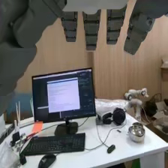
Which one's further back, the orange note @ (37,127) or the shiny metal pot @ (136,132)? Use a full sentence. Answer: Between the orange note @ (37,127) and the shiny metal pot @ (136,132), the one lying at greater depth is the orange note.
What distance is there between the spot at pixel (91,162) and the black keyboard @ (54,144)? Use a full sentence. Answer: The direct distance between the spot at pixel (91,162) and the black keyboard @ (54,144) works out to 0.308m.
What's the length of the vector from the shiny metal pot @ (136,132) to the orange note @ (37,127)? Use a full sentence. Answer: distance from the shiny metal pot @ (136,132) to the orange note @ (37,127) is roughly 0.784m
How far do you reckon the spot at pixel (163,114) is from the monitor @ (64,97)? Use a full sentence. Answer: The 3D distance between the spot at pixel (163,114) and the monitor @ (64,97) comes to 2.253m.
